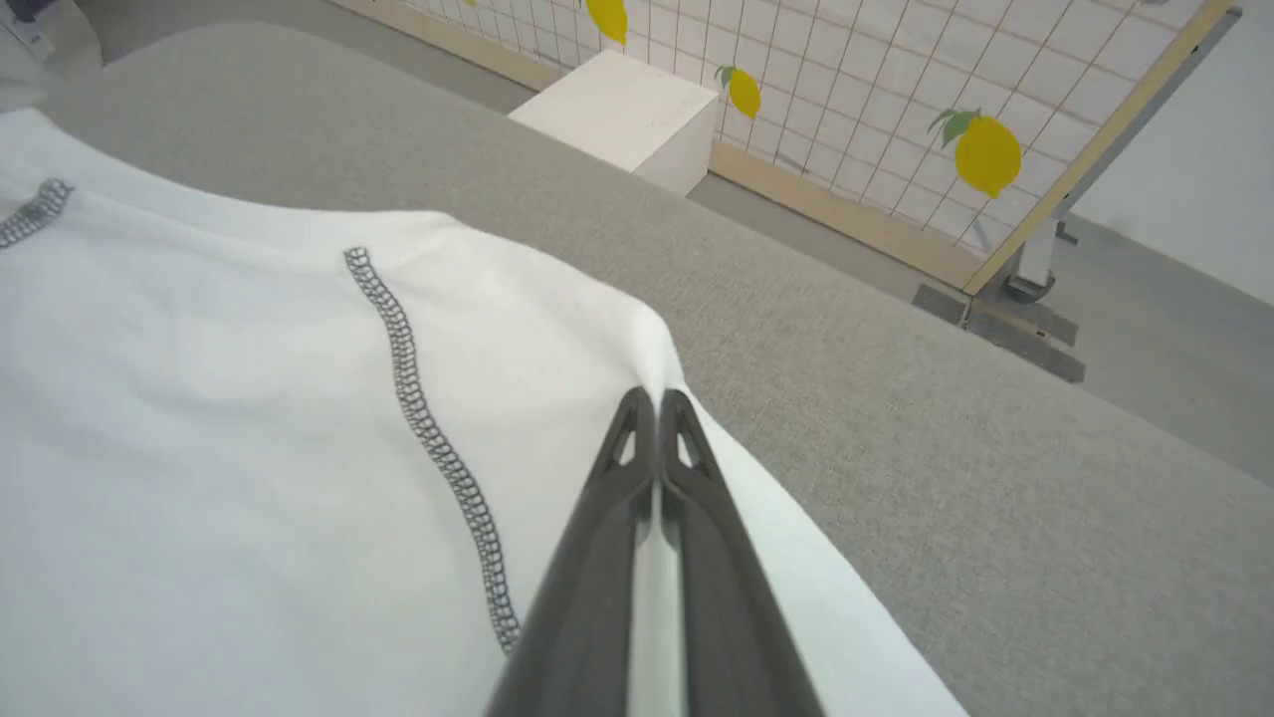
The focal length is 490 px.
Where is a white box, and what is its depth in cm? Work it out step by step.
Pixel: (618, 106)
Edges: (559, 80), (710, 150)
Size in pixels = √((710 - 559)² + (150 - 80)²) = 166 px
Actual size ≈ 26.4 cm
Distance from the camera = focal length × actual size / size in pixels = 490 × 26.4 / 166 = 77.9 cm
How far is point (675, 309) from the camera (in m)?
0.257
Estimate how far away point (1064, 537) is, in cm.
20.2
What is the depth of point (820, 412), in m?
0.229
